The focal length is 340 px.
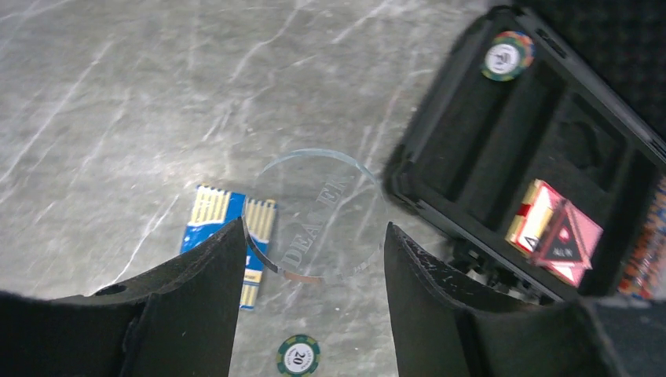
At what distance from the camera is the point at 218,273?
0.347 ft

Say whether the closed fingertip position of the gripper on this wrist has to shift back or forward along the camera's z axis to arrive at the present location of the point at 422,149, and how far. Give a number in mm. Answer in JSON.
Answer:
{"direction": "forward", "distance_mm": 136}

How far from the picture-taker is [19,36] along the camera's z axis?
0.813ft

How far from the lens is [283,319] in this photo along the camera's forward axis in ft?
0.997

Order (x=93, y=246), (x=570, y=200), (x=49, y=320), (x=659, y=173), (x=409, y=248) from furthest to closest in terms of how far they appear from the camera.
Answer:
(x=659, y=173) > (x=570, y=200) > (x=93, y=246) > (x=409, y=248) > (x=49, y=320)

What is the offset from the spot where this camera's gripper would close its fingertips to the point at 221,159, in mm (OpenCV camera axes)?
(-89, -44, 139)

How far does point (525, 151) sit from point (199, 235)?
0.309m

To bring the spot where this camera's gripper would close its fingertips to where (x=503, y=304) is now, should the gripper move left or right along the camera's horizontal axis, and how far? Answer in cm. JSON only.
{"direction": "right", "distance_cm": 3.9}

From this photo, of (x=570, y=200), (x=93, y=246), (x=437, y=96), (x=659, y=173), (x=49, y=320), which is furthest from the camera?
(x=659, y=173)

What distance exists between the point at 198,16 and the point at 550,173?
352 millimetres

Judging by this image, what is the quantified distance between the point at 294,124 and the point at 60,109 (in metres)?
0.181

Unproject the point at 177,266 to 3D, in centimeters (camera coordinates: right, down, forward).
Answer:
(-4.2, 2.1, 9.2)

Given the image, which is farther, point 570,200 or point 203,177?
point 570,200

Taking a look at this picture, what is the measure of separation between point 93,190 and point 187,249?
87 millimetres

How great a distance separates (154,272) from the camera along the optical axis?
0.089 metres

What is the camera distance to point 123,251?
26.7 centimetres

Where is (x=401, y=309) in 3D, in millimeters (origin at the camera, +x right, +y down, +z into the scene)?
(24, 41, 118)

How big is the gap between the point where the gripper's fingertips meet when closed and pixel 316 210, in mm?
162

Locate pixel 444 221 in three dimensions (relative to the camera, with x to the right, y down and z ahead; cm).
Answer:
(9.7, 2.6, 29.2)

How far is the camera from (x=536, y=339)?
0.046 meters

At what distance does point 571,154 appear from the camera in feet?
1.182

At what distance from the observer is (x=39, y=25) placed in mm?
251

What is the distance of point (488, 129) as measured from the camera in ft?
1.031

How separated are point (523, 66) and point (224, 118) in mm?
278

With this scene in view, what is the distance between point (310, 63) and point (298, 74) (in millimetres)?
16

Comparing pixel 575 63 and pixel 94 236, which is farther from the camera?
pixel 575 63

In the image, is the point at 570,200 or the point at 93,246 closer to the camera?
the point at 93,246
